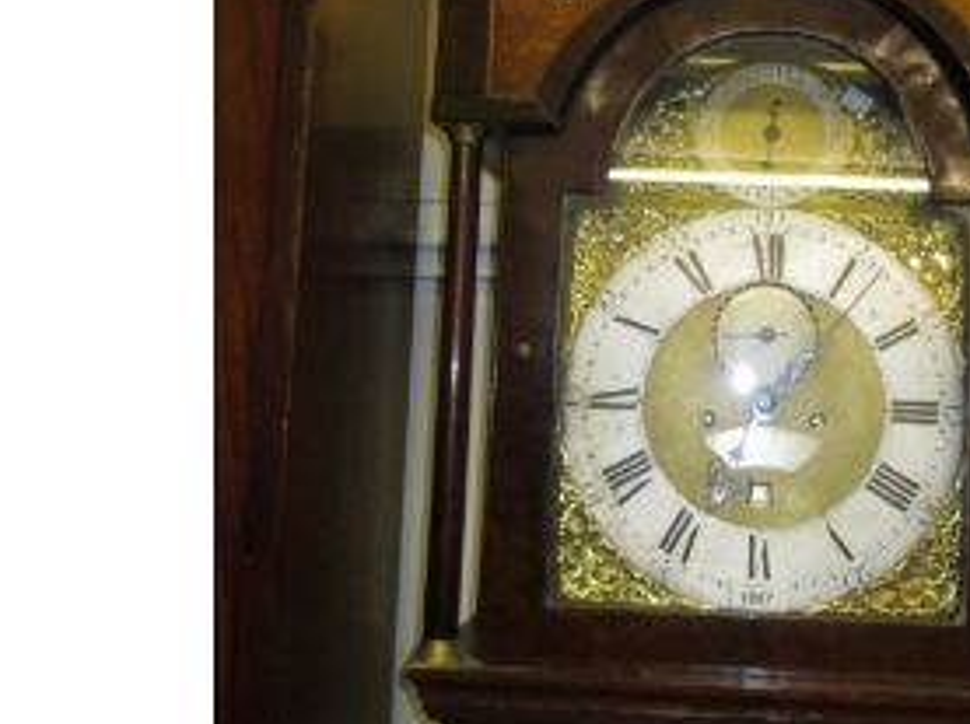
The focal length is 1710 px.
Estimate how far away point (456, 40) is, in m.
1.280
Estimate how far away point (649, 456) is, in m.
1.296
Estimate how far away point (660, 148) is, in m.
1.331
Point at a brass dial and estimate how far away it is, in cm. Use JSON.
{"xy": [765, 410], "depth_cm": 130.4}
